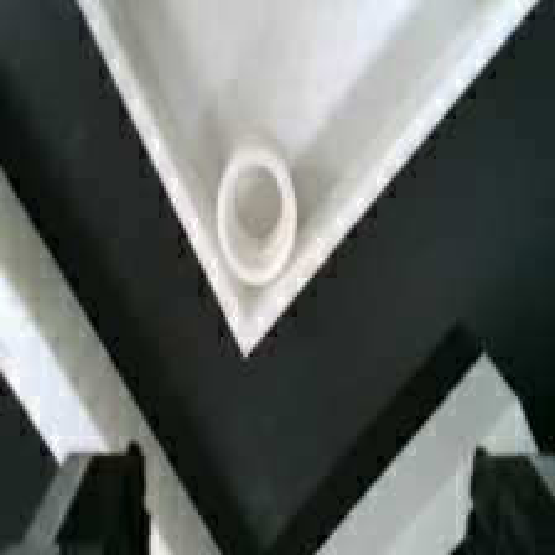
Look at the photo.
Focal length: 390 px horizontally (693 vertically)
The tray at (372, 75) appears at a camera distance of 16.9 centimetres.
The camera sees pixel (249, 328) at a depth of 15.3 centimetres.
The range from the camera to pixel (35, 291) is 17.0 centimetres.
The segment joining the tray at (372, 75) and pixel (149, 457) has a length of 14.2 centimetres.
